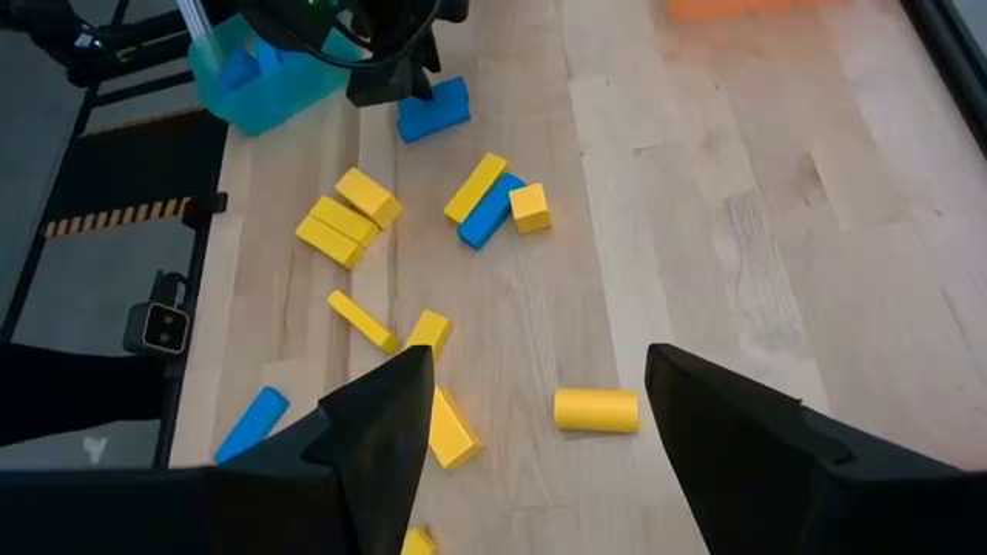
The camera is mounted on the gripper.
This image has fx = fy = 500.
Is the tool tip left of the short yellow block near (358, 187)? no
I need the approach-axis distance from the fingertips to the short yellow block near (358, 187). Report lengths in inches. about 15.5 in
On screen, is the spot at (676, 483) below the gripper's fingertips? yes
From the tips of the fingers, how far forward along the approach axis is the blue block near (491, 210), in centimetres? about 35.5 cm
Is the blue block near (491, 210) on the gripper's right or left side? left
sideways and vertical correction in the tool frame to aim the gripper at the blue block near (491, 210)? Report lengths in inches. 0.6 in left, then 1.8 in down
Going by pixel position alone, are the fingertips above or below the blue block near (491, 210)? below
